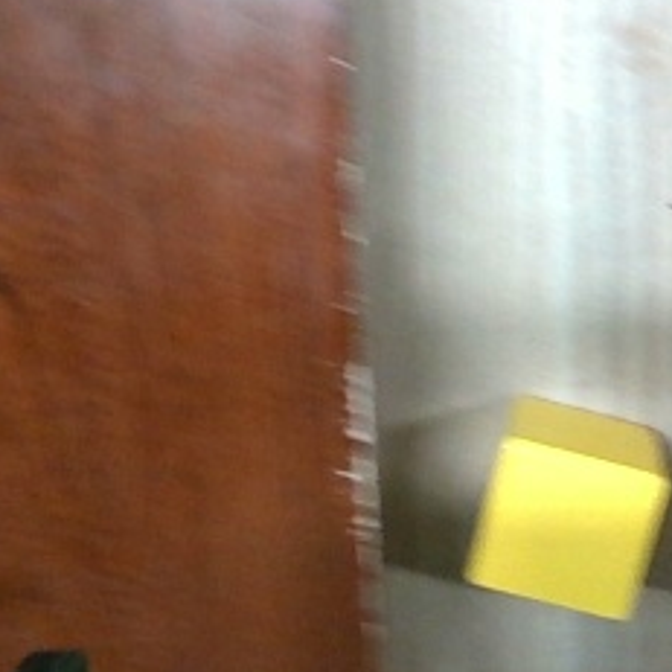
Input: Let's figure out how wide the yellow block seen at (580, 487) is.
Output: 51mm
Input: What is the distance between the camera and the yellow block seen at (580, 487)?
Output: 335mm
